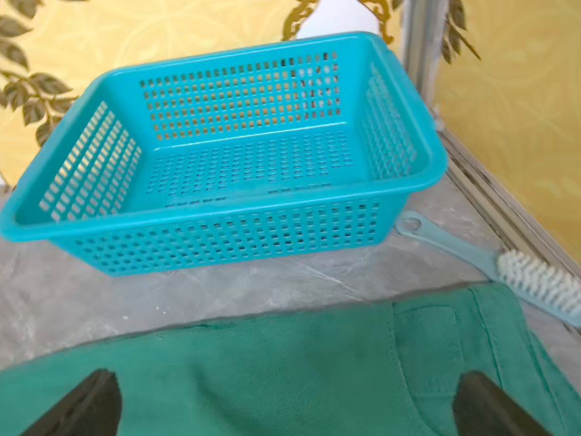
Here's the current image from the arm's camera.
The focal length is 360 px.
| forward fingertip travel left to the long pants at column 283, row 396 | 10.6 centimeters |
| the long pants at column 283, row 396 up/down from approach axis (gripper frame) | down by 15.5 centimeters |
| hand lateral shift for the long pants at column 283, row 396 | right by 0.5 centimeters |
